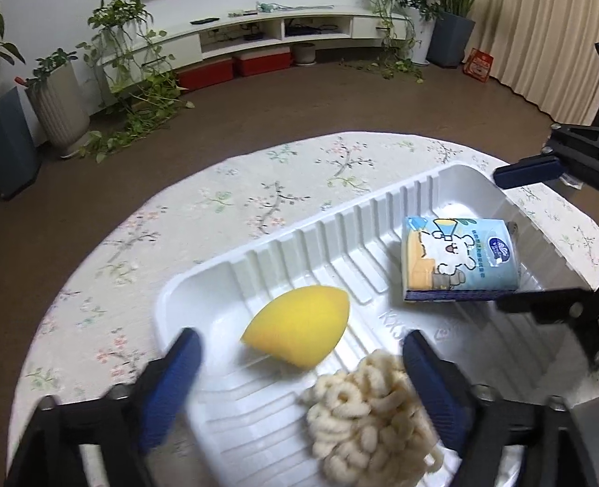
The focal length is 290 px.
The tissue pack at (459, 261) appears at a camera distance of 154 mm.
The distance from the camera to the white ribbed tray at (330, 238) is 182 mm.
The range from the camera to the surface at (509, 147) is 1186 mm.
Between the round floral-cloth table at (219, 210) and the low TV shelf at (275, 28), the one that lies farther from the camera is the low TV shelf.
The camera sees the surface at (533, 293) at a depth of 110 mm.
The estimated depth of the surface at (178, 252) from the camera is 194 mm.
From where the picture was taken, the surface at (245, 77) is about 1540 mm away.
From the viewpoint of this photo, the surface at (303, 100) is 1308 mm away.
